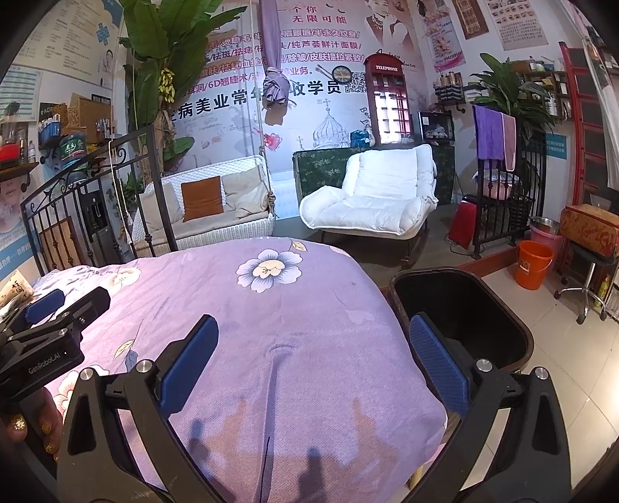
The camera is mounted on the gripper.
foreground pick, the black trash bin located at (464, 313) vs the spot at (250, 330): spot at (250, 330)
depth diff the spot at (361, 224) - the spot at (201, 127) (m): -0.95
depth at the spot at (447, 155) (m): 2.40
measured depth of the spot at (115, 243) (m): 0.90
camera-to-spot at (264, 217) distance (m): 1.51
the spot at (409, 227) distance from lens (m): 1.13
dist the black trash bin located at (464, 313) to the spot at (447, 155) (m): 2.66
